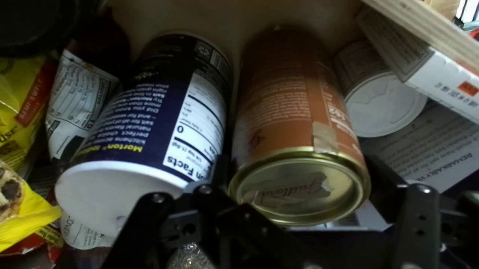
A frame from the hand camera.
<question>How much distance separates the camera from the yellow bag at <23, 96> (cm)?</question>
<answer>15.7 cm.</answer>
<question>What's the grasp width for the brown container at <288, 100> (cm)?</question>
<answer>6.9 cm.</answer>
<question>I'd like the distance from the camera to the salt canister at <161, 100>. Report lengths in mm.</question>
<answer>158 mm.</answer>
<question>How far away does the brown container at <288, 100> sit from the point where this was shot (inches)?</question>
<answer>5.9 in.</answer>
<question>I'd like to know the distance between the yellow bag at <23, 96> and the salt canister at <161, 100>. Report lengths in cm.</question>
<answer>7.8 cm.</answer>
